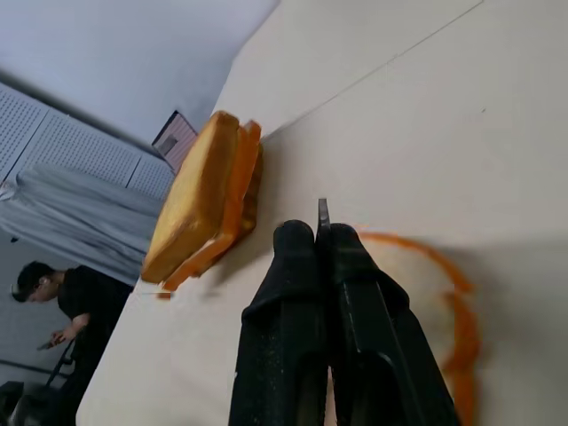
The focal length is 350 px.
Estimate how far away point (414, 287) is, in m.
0.129
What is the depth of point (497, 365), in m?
0.098
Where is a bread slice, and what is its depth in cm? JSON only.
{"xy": [190, 217], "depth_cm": 23.0}
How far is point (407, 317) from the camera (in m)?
0.066
